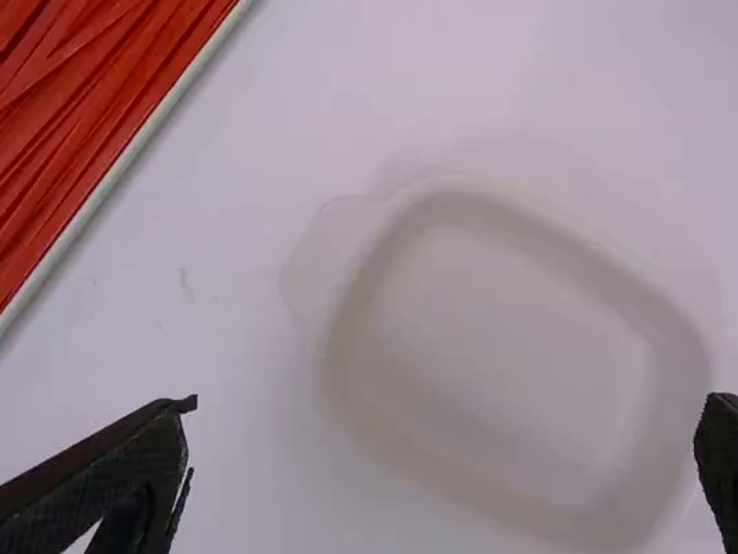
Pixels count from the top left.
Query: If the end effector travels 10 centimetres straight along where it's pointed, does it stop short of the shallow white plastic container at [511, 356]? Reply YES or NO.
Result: YES
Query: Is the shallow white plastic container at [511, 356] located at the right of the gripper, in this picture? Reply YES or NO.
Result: YES
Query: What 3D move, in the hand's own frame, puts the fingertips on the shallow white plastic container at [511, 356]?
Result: right: 3.5 centimetres, down: 11.2 centimetres and forward: 15.8 centimetres
